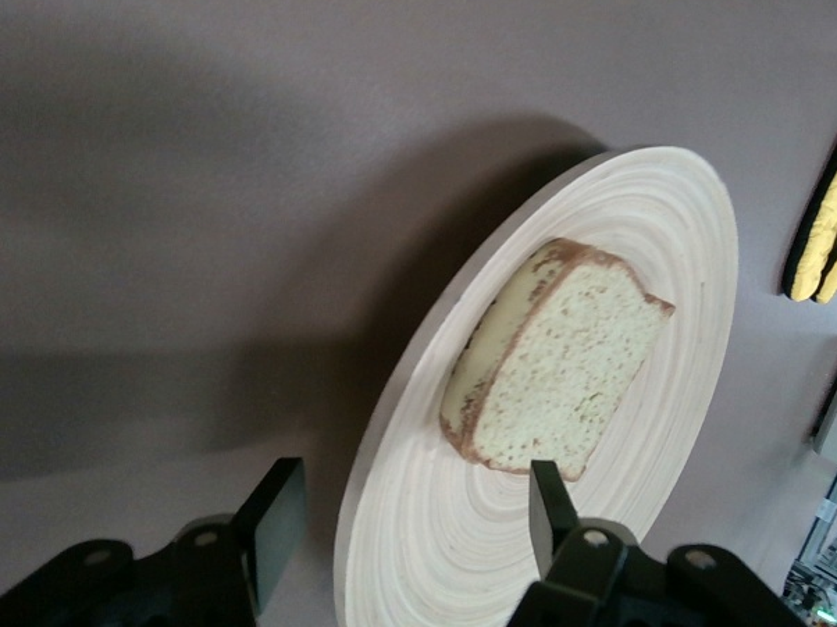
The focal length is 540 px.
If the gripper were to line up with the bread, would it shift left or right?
right
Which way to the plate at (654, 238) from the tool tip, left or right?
right
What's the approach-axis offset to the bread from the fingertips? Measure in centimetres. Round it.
8 cm
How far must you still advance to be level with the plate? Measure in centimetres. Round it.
13 cm
